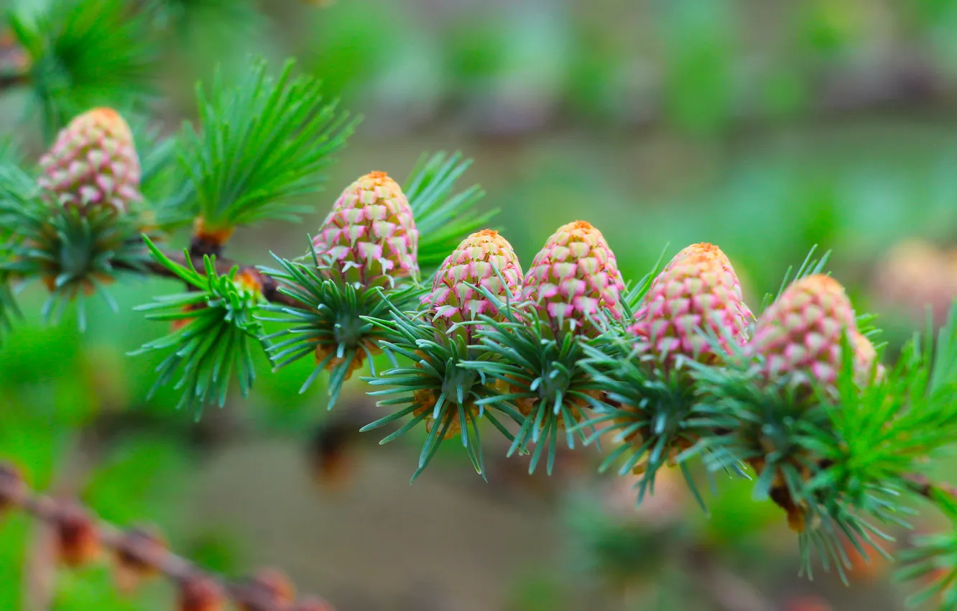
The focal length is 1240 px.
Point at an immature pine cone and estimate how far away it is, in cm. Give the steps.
Pixel: (692, 308)
Endpoints: (653, 354), (730, 262)
Apparent size = √((730 − 653)² + (354 − 262)²) = 120 px
Physical size ≈ 2.1 cm
Distance from the camera = focal length × physical size / apparent size = 1240 × 2.1 / 120 = 21.7 cm
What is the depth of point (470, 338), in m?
0.23
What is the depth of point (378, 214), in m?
0.24
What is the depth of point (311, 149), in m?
0.27
